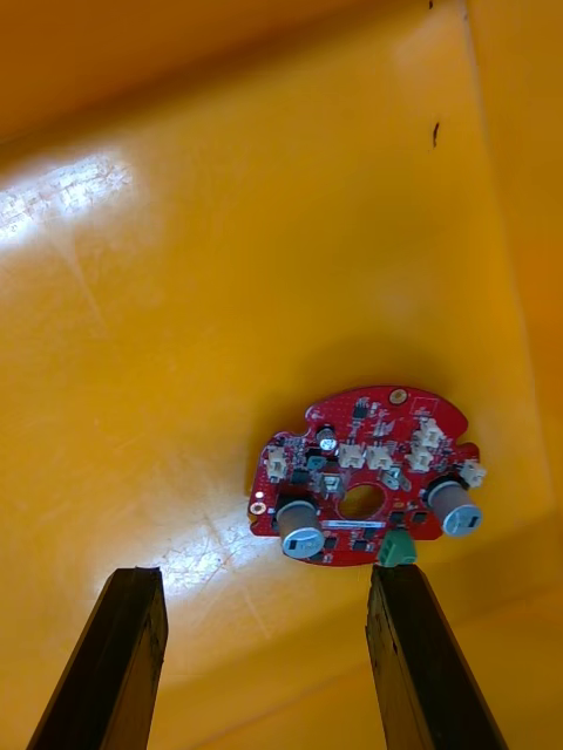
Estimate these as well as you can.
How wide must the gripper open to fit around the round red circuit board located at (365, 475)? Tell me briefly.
3.6 inches or so.
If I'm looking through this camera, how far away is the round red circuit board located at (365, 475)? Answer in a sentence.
That's 7.1 inches.
